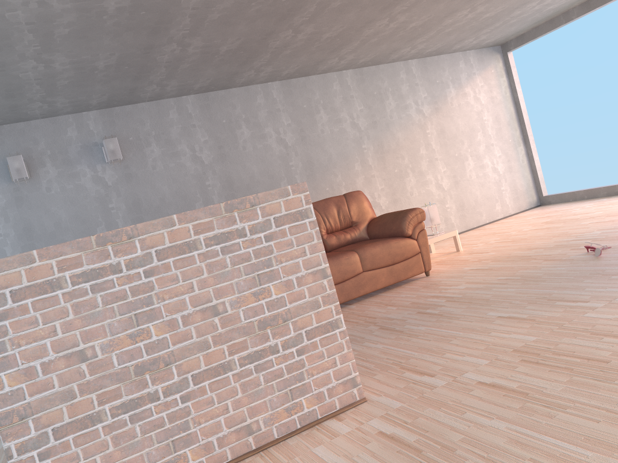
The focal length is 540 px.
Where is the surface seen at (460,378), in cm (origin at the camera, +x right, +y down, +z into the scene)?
(69, 67, 244)

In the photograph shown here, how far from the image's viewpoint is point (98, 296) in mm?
2039

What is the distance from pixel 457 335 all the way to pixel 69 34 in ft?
10.4

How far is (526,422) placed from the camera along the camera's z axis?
1.90 metres

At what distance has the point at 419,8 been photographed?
5101mm

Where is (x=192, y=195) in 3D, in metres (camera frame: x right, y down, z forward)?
(-1.29, -0.40, 5.89)

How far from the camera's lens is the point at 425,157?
724 centimetres

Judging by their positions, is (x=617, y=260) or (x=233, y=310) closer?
(x=233, y=310)

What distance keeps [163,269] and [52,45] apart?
2.41 meters

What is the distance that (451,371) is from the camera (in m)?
2.56

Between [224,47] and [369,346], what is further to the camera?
[224,47]

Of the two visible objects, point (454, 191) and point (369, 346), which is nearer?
point (369, 346)

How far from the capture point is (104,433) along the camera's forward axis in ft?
6.61

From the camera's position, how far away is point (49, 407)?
1.95m

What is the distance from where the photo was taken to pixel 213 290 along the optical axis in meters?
2.22

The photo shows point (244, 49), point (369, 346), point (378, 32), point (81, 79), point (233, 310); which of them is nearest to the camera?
point (233, 310)

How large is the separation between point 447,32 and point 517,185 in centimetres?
272

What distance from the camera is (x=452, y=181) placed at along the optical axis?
24.3 feet

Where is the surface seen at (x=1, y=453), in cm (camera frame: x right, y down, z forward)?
(-184, 133, 320)

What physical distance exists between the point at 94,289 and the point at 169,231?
1.17ft

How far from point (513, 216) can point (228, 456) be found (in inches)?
255

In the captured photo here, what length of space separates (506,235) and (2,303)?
17.9ft

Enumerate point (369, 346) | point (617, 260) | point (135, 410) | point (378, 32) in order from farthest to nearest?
point (378, 32) > point (617, 260) > point (369, 346) > point (135, 410)
